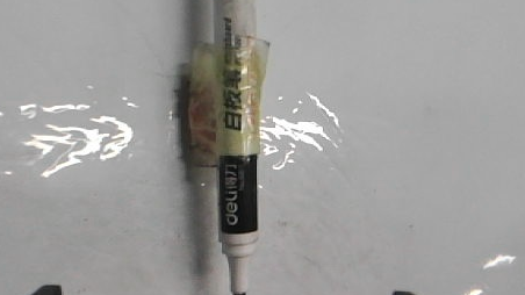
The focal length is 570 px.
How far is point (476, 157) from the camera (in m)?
0.29
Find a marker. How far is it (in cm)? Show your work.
Location: (237, 120)
Endpoints: (218, 114), (258, 113)
Apparent size = √((258 - 218)² + (114 - 113)²) = 40 px
True size ≈ 1.4 cm
Depth = focal length × true size / apparent size = 570 × 1.4 / 40 = 19.9 cm
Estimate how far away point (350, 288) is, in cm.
26.0
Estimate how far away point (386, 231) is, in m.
0.27
